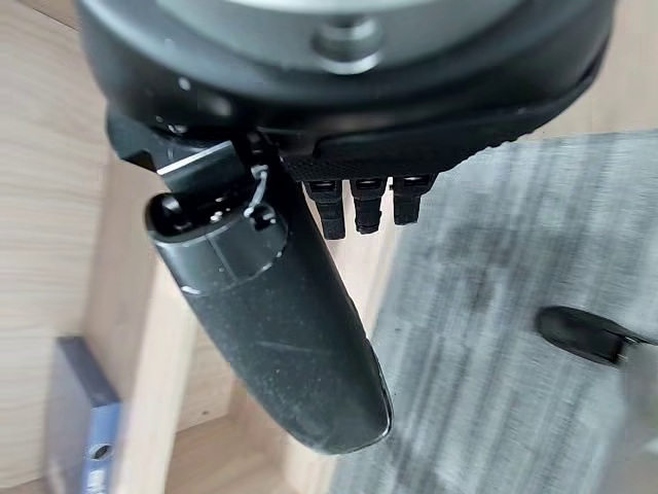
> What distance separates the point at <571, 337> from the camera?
48.7 centimetres
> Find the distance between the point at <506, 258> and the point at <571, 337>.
15.4 centimetres
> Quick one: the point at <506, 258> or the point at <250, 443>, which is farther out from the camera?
the point at <250, 443>
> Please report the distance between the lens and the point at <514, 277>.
55.4 centimetres
